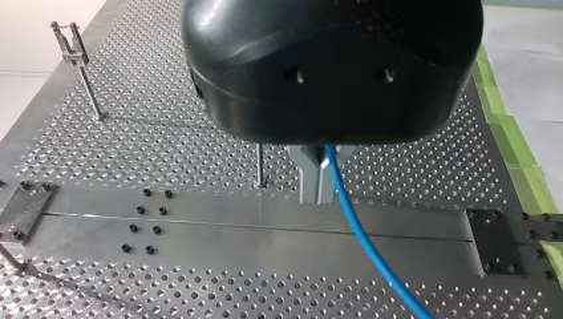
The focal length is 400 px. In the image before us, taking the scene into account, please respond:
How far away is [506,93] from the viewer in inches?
29.82

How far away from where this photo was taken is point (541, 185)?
602 mm

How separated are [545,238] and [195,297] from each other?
1.512 ft

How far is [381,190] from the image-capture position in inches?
23.15

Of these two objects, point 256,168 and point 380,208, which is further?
point 256,168

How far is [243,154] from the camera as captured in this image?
0.630 metres

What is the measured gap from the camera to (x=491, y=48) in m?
0.861

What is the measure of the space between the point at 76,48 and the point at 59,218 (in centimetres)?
24.3

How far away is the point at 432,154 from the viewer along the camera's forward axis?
2.092ft

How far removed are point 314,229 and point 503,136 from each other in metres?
0.375

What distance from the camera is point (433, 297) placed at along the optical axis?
1.591 ft

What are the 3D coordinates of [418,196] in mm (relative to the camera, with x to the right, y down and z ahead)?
(192, 35, 584)

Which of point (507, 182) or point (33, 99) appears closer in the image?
point (507, 182)

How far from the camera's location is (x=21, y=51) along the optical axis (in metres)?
1.752

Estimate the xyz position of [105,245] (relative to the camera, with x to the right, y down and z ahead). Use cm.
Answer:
(-23.0, 9.3, 51.7)

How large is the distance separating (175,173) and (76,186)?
0.139 metres

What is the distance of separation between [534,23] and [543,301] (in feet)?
2.394

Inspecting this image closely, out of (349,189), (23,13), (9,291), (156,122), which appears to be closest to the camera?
(9,291)

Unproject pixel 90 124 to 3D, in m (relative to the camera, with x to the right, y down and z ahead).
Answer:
(-0.321, -0.079, 0.667)

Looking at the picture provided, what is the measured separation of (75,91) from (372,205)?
21.87 inches

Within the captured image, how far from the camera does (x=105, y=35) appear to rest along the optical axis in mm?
848

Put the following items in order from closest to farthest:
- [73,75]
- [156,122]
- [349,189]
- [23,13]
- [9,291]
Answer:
[9,291]
[349,189]
[156,122]
[73,75]
[23,13]

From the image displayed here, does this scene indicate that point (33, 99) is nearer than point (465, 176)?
No
